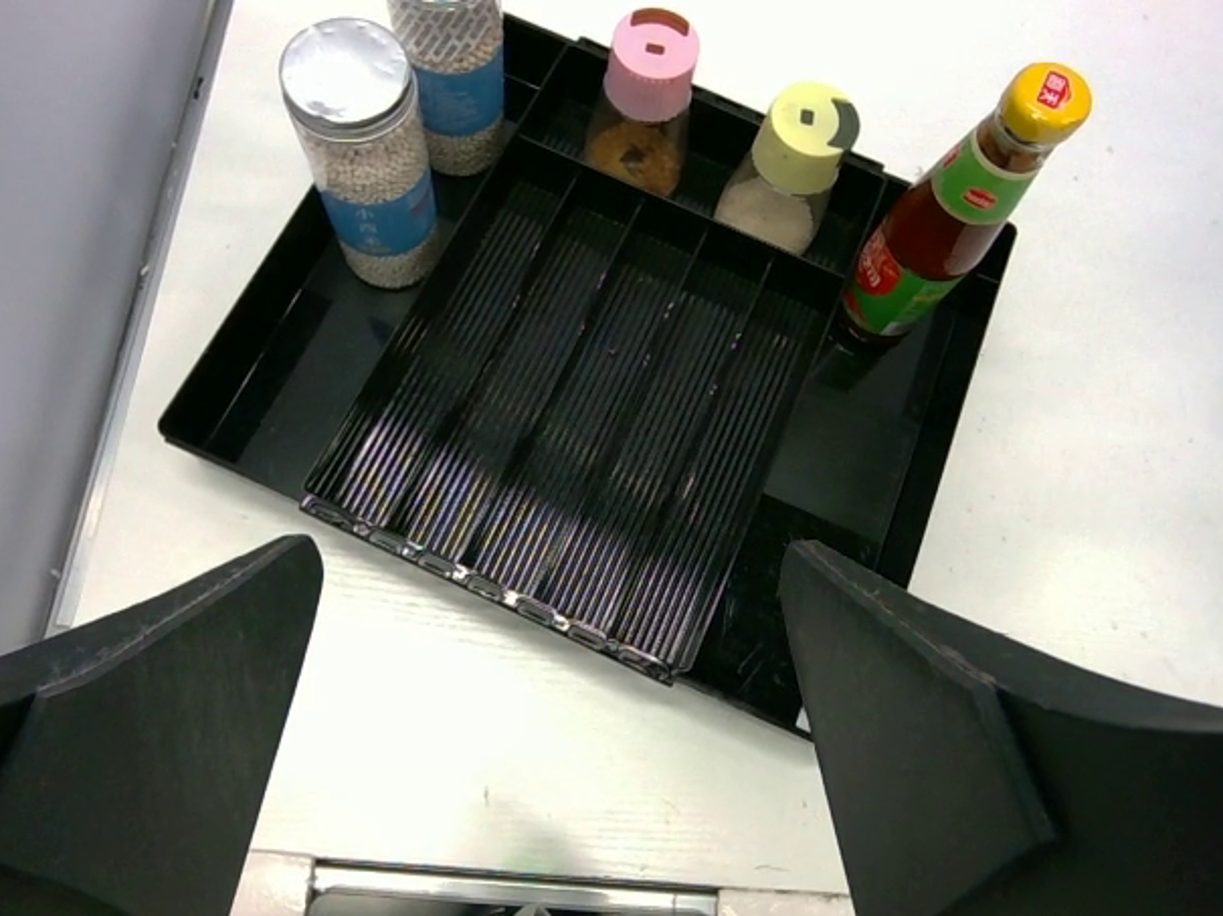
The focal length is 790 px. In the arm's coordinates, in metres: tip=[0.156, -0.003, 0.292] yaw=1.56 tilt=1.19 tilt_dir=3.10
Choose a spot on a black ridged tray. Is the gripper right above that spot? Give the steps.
Black ridged tray: pixel (548, 391)
Where the gripper would land: (537, 654)
Offset right in the picture ≈ 0.004 m
Offset up in the picture ≈ 0.144 m
Picture right, in the arm's axes = (cos(yaw), sin(yaw)) = (cos(1.56), sin(1.56)) = (0.011, 1.000)
Picture up, in the arm's axes = (-sin(yaw), cos(yaw)) = (-1.000, 0.011)
Move = offset right × picture right + offset up × picture up = 0.004 × (0.011, 1.000) + 0.144 × (-1.000, 0.011) = (-0.144, 0.006) m
New position = tip + move = (0.156, -0.003) + (-0.144, 0.006) = (0.012, 0.003) m
Distance to move = √((-0.144)² + 0.006²) = 0.144 m
Lined up (within 0.02 m)? 0.144 ≥ 0.02, so no
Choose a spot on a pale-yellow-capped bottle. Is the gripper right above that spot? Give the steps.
Pale-yellow-capped bottle: pixel (803, 158)
Where the gripper would land: (537, 654)
Offset right in the picture ≈ 0.129 m
Offset up in the picture ≈ 0.236 m
Picture right, in the arm's axes = (cos(yaw), sin(yaw)) = (cos(1.56), sin(1.56)) = (0.011, 1.000)
Picture up, in the arm's axes = (-sin(yaw), cos(yaw)) = (-1.000, 0.011)
Move = offset right × picture right + offset up × picture up = 0.129 × (0.011, 1.000) + 0.236 × (-1.000, 0.011) = (-0.235, 0.132) m
New position = tip + move = (0.156, -0.003) + (-0.235, 0.132) = (-0.079, 0.129) m
Distance to move = √((-0.235)² + 0.132²) = 0.270 m
Lined up (within 0.02 m)? 0.270 ≥ 0.02, so no
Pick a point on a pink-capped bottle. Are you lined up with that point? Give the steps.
Pink-capped bottle: pixel (649, 108)
Where the gripper would land: (537, 654)
Offset right in the picture ≈ 0.055 m
Offset up in the picture ≈ 0.278 m
Picture right, in the arm's axes = (cos(yaw), sin(yaw)) = (cos(1.56), sin(1.56)) = (0.011, 1.000)
Picture up, in the arm's axes = (-sin(yaw), cos(yaw)) = (-1.000, 0.011)
Move = offset right × picture right + offset up × picture up = 0.055 × (0.011, 1.000) + 0.278 × (-1.000, 0.011) = (-0.277, 0.058) m
New position = tip + move = (0.156, -0.003) + (-0.277, 0.058) = (-0.121, 0.055) m
Distance to move = √((-0.277)² + 0.058²) = 0.283 m
Lined up (within 0.02 m)? 0.283 ≥ 0.02, so no
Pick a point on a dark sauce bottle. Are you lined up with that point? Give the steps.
Dark sauce bottle: pixel (951, 199)
Where the gripper would land: (537, 654)
Offset right in the picture ≈ 0.187 m
Offset up in the picture ≈ 0.197 m
Picture right, in the arm's axes = (cos(yaw), sin(yaw)) = (cos(1.56), sin(1.56)) = (0.011, 1.000)
Picture up, in the arm's axes = (-sin(yaw), cos(yaw)) = (-1.000, 0.011)
Move = offset right × picture right + offset up × picture up = 0.187 × (0.011, 1.000) + 0.197 × (-1.000, 0.011) = (-0.195, 0.189) m
New position = tip + move = (0.156, -0.003) + (-0.195, 0.189) = (-0.039, 0.186) m
Distance to move = √((-0.195)² + 0.189²) = 0.272 m
Lined up (within 0.02 m)? 0.272 ≥ 0.02, so no
